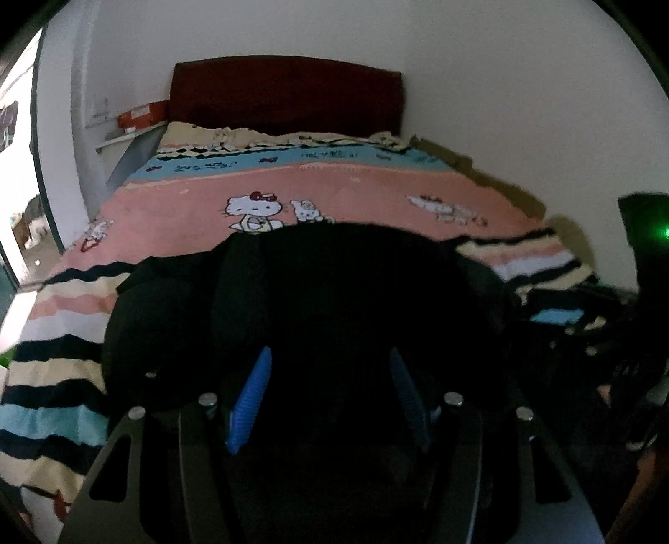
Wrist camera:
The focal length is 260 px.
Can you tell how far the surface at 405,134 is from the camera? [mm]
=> Around 1497 mm
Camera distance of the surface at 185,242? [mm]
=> Around 412 mm
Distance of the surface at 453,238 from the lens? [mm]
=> Around 562 mm
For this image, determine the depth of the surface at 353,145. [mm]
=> Around 1183 mm
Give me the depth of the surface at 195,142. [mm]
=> Around 1024 mm
